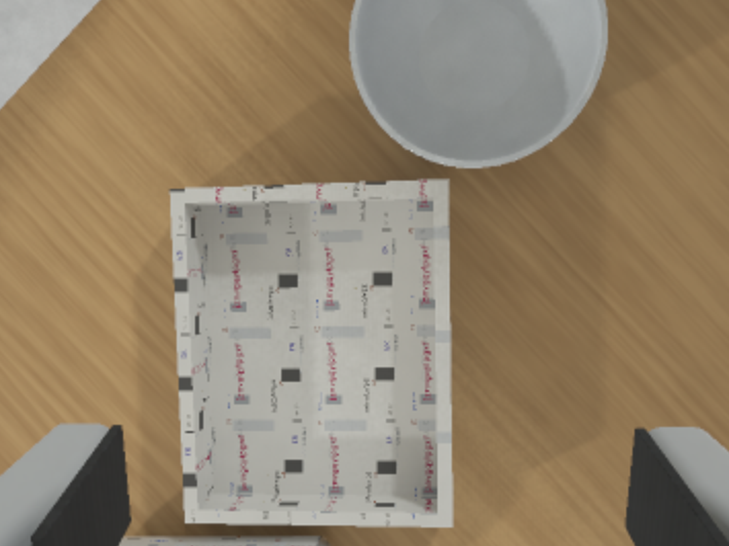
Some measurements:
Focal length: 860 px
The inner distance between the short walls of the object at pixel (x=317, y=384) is 6.5 inches.
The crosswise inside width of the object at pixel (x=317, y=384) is 5.1 inches.
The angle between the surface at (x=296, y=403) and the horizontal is 0 deg.
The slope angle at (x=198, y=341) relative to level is 86 deg.
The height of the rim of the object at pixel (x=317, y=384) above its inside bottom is 1.2 inches.
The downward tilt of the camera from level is 84 deg.
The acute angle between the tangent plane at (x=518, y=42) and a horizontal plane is 2 deg.
